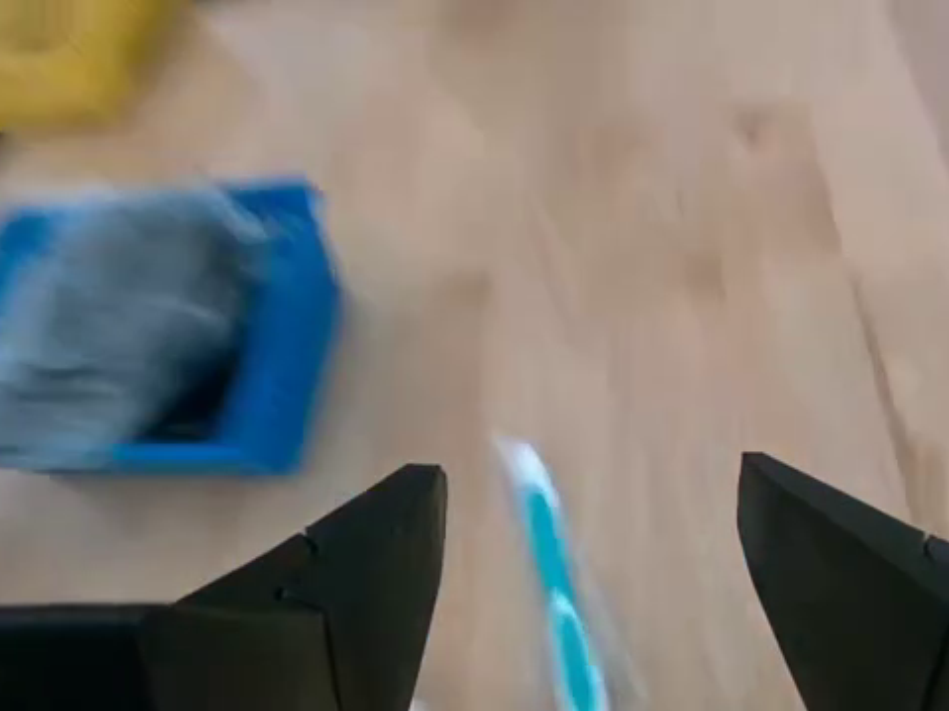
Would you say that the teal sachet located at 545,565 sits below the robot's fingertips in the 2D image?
Yes.
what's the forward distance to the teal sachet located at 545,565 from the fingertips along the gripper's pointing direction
Around 3 in to go.
